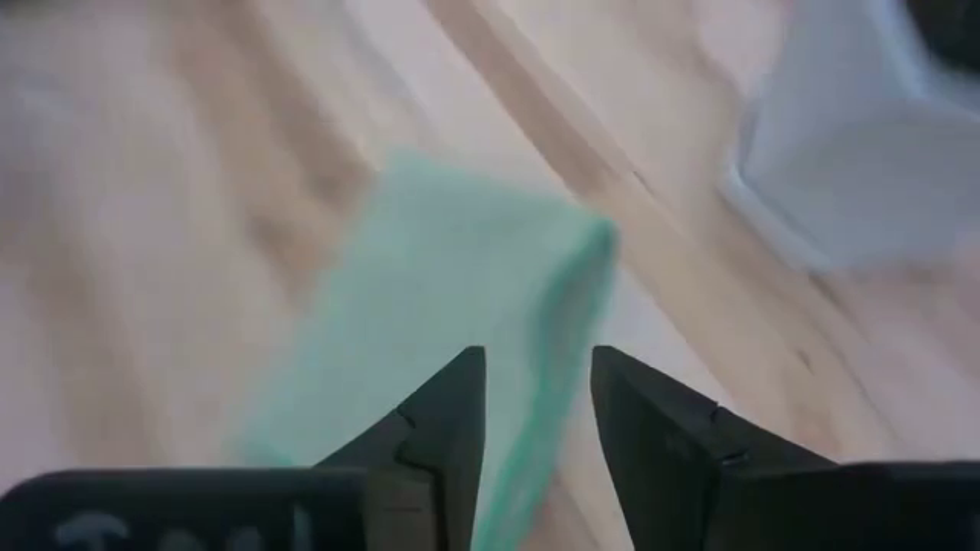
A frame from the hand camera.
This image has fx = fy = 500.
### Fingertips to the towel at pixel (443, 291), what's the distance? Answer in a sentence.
The distance from the fingertips to the towel is 17.4 cm.

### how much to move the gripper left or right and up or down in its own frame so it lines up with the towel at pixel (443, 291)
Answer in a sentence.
The alignment correction needed for the towel at pixel (443, 291) in gripper coordinates is 3.8 cm to the left and 4.9 cm down.

